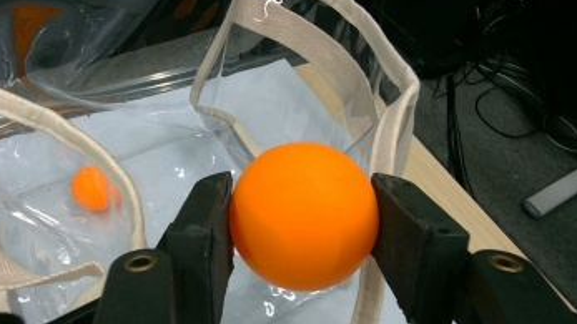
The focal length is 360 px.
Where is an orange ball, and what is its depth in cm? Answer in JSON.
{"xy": [95, 193], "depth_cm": 29.9}
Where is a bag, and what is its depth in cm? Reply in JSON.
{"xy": [295, 80], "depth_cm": 45.0}
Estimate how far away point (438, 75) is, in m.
1.48
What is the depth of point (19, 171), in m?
0.33
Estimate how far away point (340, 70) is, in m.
0.25
